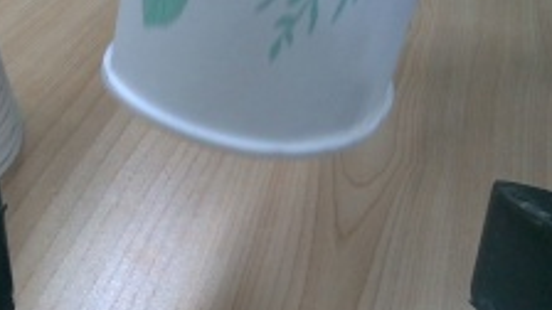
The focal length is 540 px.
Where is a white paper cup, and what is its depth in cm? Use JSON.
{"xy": [269, 1], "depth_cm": 9.4}
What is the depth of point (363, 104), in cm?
11.3
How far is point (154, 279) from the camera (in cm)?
19.0
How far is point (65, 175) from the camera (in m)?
0.218
